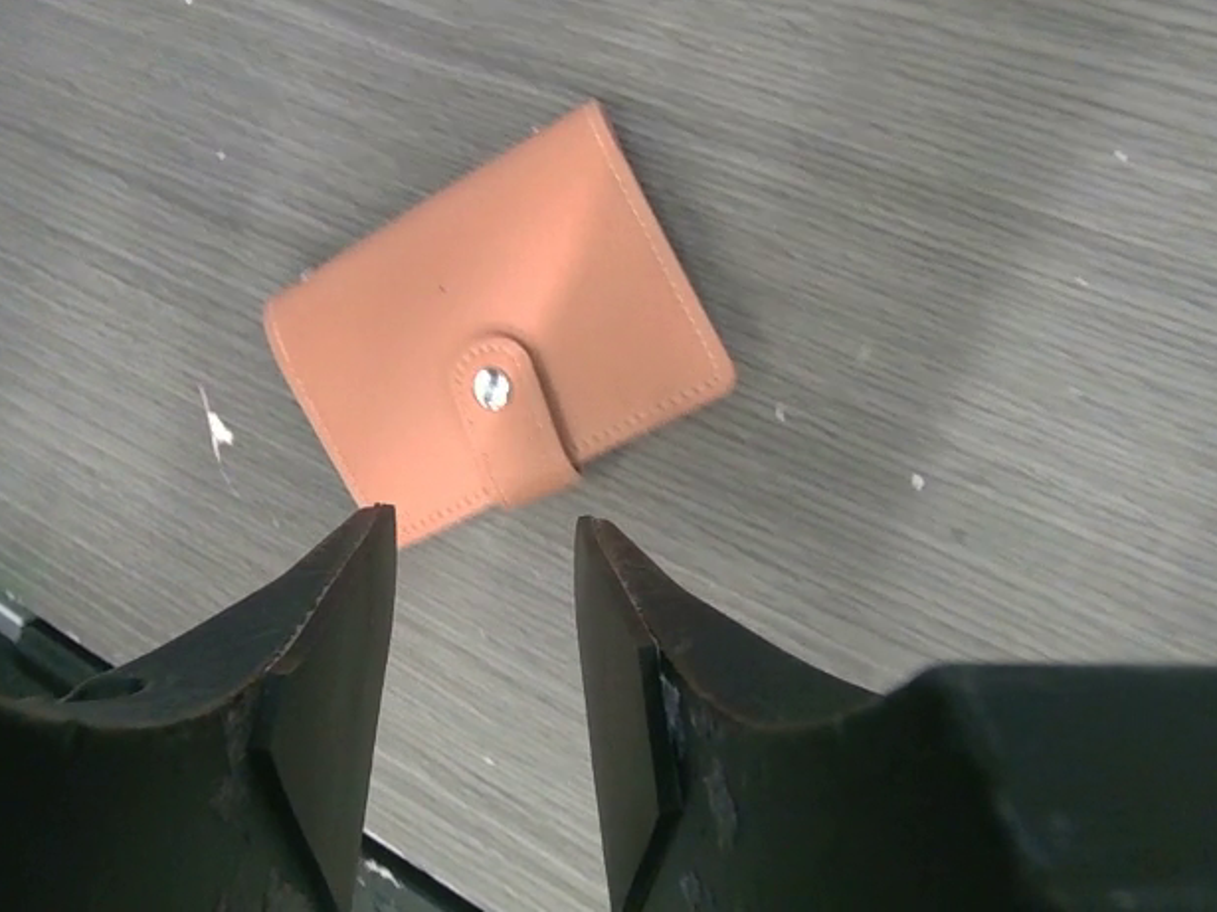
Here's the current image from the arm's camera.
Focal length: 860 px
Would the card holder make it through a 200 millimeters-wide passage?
Yes.
